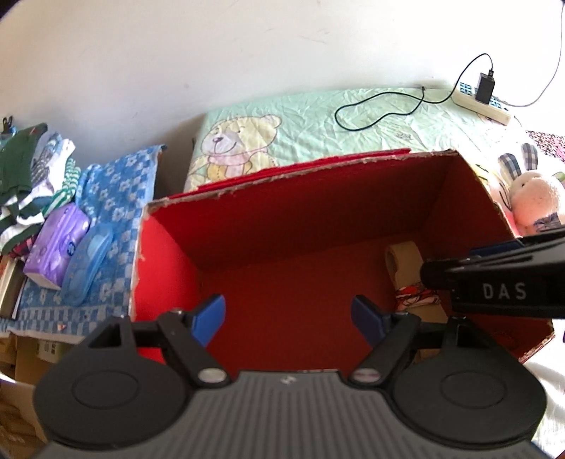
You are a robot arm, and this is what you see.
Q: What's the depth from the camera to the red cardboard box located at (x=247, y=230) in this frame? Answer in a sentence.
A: The distance between the camera and the red cardboard box located at (x=247, y=230) comes out to 256 mm.
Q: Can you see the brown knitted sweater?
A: no
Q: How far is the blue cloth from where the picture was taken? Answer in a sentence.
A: Looking through the camera, the blue cloth is about 442 mm away.
